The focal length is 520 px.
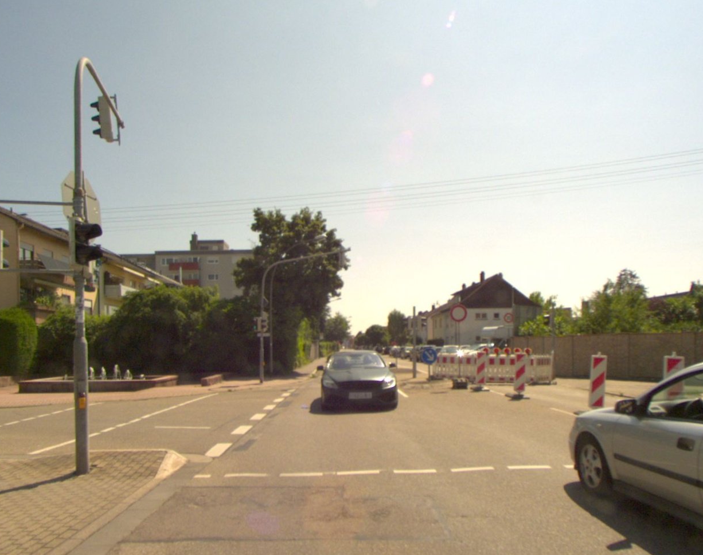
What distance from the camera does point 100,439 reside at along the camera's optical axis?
9.72m

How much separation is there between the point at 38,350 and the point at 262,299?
1233cm

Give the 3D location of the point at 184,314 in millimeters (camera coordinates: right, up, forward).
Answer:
(-9127, -2054, 27835)

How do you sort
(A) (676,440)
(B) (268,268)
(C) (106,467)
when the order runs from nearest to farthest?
(A) (676,440) → (C) (106,467) → (B) (268,268)

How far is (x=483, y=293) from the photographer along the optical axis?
66913 mm

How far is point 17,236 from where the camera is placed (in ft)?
102

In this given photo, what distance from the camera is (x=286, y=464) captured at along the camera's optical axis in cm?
720

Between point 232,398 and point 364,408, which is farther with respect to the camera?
point 232,398

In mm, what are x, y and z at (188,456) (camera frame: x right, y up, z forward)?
(-2645, -2867, 7926)

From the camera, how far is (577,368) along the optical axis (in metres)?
24.7

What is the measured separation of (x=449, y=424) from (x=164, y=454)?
562 cm

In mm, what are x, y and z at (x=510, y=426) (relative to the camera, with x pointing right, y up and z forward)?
(3046, -2915, 10001)

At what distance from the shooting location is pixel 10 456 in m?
8.19

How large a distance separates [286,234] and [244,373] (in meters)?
9.38

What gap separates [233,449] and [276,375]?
20381 mm

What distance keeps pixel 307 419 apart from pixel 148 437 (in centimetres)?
359

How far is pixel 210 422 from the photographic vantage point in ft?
38.2

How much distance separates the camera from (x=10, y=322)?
25.5 meters

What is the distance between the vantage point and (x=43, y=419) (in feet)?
42.1

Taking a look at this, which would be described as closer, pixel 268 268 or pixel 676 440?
pixel 676 440

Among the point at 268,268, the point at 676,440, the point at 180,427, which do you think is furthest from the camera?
the point at 268,268

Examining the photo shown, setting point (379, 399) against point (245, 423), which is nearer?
point (245, 423)

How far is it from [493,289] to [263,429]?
196 ft
